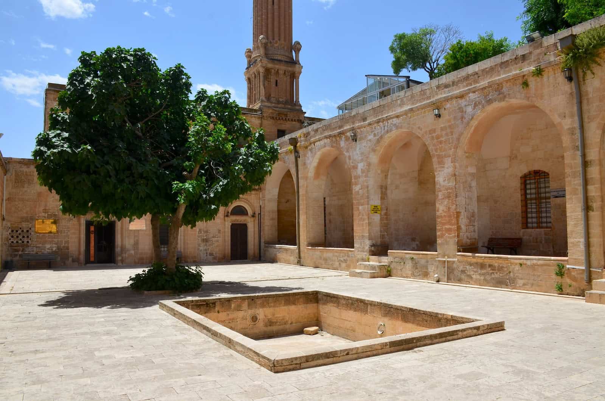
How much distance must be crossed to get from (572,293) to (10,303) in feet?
37.5

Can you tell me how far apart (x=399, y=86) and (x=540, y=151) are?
13.4m

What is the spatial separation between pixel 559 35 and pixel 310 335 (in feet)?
27.0

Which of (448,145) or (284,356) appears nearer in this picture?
(284,356)

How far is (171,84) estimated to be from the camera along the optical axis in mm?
11555

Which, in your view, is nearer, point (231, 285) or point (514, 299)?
point (514, 299)

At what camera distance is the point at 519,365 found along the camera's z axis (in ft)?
15.8

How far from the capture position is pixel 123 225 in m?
21.2

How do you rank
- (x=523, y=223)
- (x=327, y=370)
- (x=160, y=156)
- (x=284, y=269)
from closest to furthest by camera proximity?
(x=327, y=370), (x=160, y=156), (x=523, y=223), (x=284, y=269)

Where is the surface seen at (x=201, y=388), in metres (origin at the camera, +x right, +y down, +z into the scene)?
(-0.88, 1.63, 4.11)

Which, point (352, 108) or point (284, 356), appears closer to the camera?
point (284, 356)

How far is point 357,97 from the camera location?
3197cm

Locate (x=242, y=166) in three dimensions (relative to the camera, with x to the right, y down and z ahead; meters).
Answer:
(-1.43, -0.82, 11.30)

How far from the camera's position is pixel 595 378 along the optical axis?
4.36 meters

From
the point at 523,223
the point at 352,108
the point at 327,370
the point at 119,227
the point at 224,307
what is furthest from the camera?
the point at 352,108

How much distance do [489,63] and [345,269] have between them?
828 cm

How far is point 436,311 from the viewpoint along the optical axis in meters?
7.57

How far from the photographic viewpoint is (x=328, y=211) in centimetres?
2258

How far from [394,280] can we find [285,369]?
9.46m

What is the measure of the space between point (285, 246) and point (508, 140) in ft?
33.6

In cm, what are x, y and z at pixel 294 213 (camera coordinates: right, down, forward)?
(-42, 70, 2467)

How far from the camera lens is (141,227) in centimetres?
2148

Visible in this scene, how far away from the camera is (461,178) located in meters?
12.4
